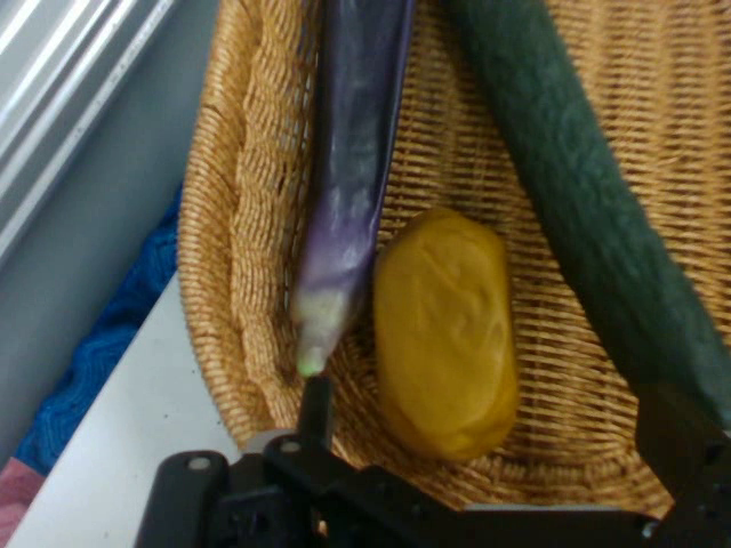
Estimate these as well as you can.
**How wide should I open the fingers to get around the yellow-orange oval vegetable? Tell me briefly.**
About 5.0cm.

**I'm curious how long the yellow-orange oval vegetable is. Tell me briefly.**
I make the yellow-orange oval vegetable about 9.5cm.

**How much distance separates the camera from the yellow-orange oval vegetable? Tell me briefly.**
Approximately 24.4cm.

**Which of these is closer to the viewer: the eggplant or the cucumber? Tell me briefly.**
The cucumber sits closer.

